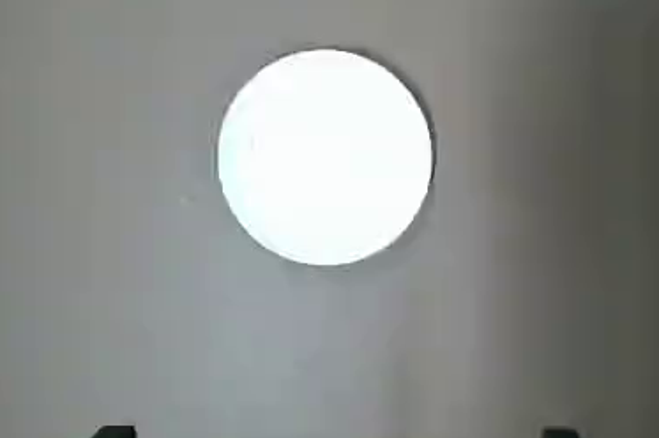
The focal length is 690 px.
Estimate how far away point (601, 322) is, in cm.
61.1
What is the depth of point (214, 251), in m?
0.620
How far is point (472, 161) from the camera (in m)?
0.604
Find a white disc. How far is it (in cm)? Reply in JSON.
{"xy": [325, 145], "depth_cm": 60.5}
